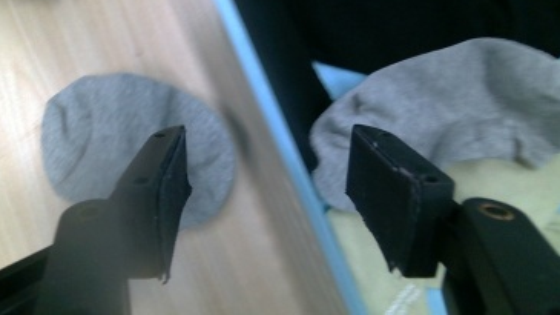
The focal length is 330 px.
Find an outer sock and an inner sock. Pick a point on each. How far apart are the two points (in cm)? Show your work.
Outer sock: pixel (105, 137), depth ≈ 20.0 cm
Inner sock: pixel (451, 91), depth ≈ 19.0 cm
Offset across the image ≈ 20.4 cm
Depth offset = 20.0 − 19.0 = 1.0 cm
Straight-line distance = √(offset across the image² + depth offset²) = √(20.4² + 1.0²) = 20.4 cm
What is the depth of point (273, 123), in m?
0.129
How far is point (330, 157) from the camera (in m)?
0.179
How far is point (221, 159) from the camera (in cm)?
20.5
